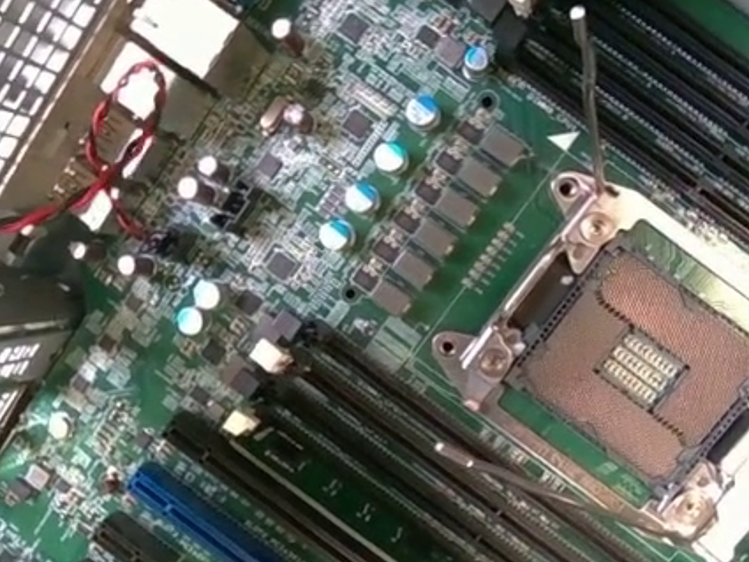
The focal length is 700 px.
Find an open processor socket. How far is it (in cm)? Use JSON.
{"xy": [647, 362], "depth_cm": 19.9}
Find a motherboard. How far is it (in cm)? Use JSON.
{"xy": [360, 131], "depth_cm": 20.0}
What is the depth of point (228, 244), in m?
0.208
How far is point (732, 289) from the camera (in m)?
0.194
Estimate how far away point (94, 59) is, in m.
0.174
